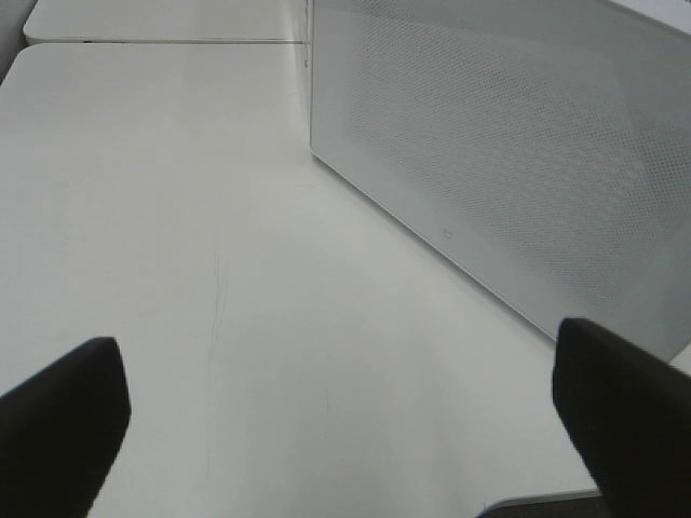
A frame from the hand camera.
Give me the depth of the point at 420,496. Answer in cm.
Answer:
34 centimeters
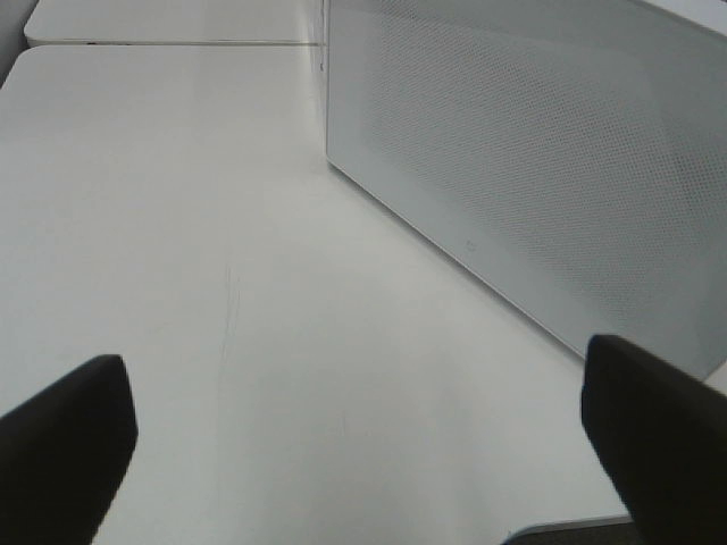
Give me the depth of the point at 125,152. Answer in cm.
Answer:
55 centimeters
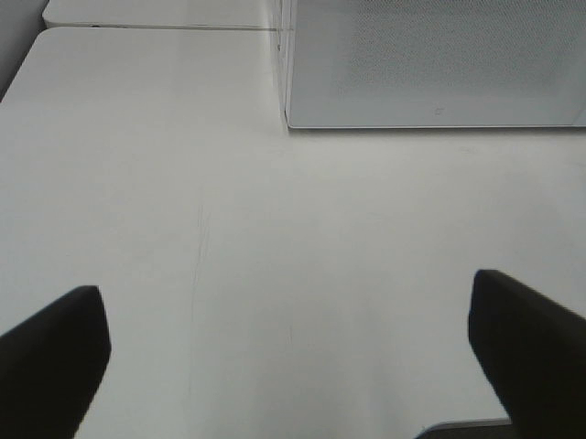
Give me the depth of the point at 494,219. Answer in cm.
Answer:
48 centimeters
